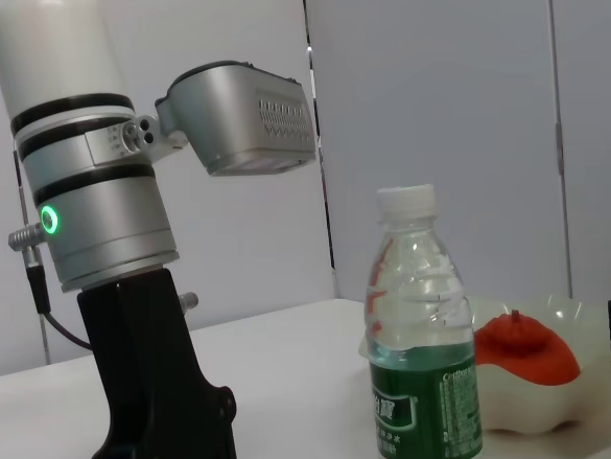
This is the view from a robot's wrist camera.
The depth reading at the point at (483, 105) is sixty-six centimetres.
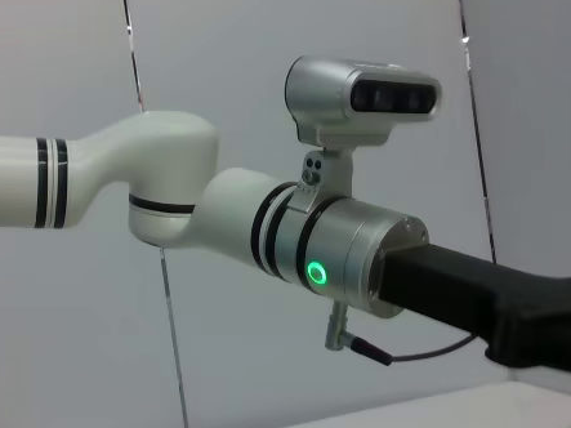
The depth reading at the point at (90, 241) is eighty-six centimetres.
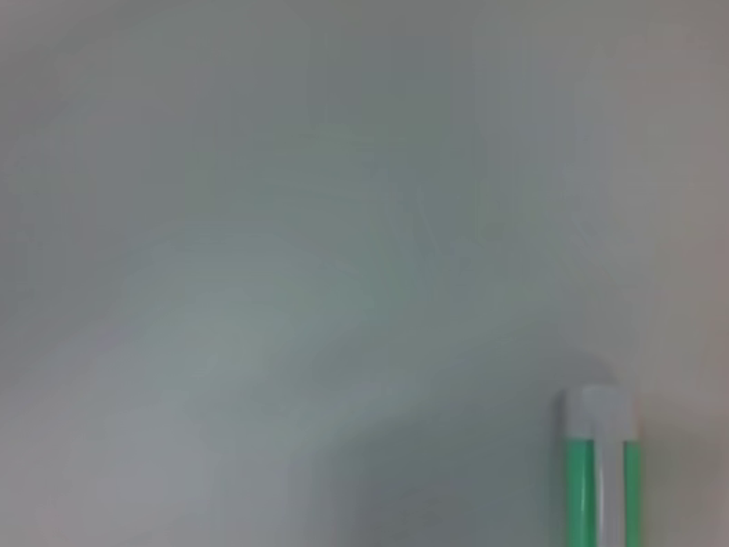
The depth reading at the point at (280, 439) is nineteen centimetres.
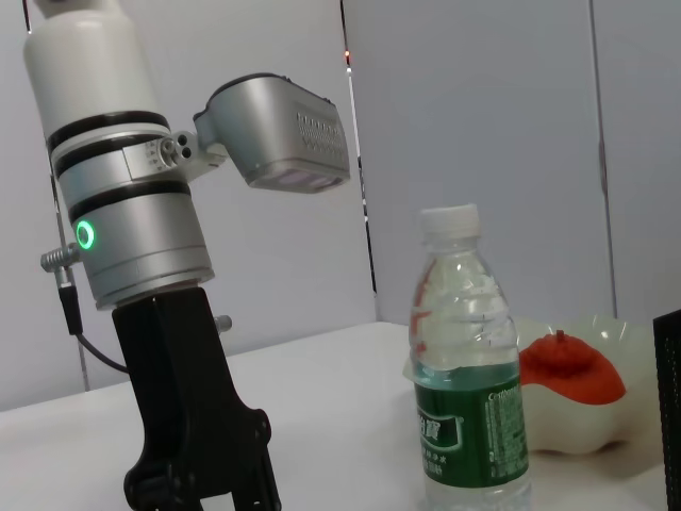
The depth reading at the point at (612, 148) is fifty-nine centimetres.
